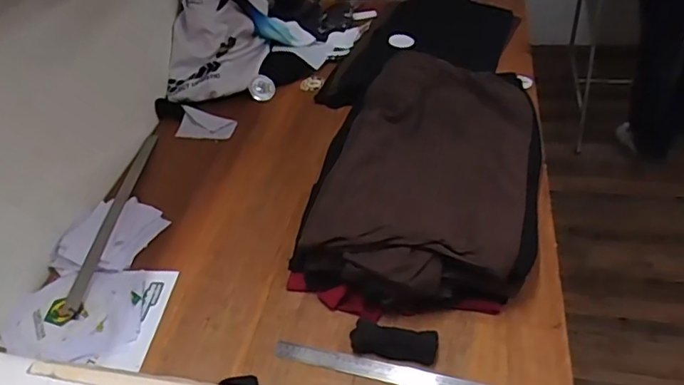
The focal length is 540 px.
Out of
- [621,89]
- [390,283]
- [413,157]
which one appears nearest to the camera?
[390,283]

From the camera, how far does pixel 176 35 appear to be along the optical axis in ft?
4.458

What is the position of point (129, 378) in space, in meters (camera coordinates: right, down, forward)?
(-0.249, 0.218, 0.638)

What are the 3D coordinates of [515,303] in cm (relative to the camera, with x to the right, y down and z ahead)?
(26.9, 17.2, 84.4)

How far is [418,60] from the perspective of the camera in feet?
3.550

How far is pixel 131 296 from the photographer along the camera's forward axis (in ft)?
3.065

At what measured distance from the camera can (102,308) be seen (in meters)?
0.916

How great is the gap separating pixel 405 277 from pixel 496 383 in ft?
0.633

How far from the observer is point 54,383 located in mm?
636

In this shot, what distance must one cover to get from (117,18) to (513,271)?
1077mm

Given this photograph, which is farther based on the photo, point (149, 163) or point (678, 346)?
point (678, 346)

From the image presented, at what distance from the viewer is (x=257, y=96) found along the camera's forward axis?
1.352m

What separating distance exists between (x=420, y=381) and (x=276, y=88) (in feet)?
2.760

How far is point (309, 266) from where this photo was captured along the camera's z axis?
2.888 ft

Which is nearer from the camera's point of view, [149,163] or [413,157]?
[413,157]

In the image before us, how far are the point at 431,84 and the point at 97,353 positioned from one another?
760 millimetres

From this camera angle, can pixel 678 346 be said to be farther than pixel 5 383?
Yes

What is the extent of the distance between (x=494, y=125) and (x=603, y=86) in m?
1.751

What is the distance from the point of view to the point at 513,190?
94.2 centimetres

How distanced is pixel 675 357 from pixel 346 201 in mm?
1289

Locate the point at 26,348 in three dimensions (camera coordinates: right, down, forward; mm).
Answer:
(-508, 251, 875)

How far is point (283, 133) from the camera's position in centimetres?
129.6

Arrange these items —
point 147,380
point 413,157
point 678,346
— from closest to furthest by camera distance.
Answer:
point 147,380 → point 413,157 → point 678,346
